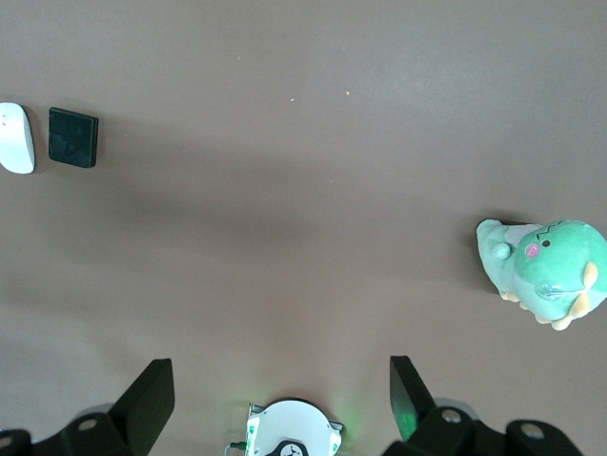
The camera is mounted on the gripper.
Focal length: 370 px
Determine whether the phone at [73, 138] is positioned at a distance of less than 1 meter from the camera. Write 1 for yes and 0 for no. Answer: 1
Determine whether the mouse at [15, 138] is positioned at a distance of less than 0.3 meters from the camera. Write 1 for yes and 0 for no. Answer: 0
Determine whether the spot at pixel [577, 379] is positioned at a distance of less than 2 meters from the camera. Write 1 for yes and 0 for no. Answer: 1
Determine whether the spot at pixel [428, 267] is positioned at a distance of less than 1 meter from the camera. Write 1 for yes and 0 for no. Answer: 1
Determine whether the spot at pixel [117, 380] is positioned at a distance of less than 0.57 meters from the camera. Write 1 for yes and 0 for no. Answer: 0
Determine whether the spot at pixel [470, 390] is positioned at a distance of less than 2 meters from the camera. Write 1 for yes and 0 for no. Answer: 1
Has the spot at pixel [560, 325] got more than 0.2 meters of space between it and the camera? Write 1 for yes and 0 for no. Answer: 1
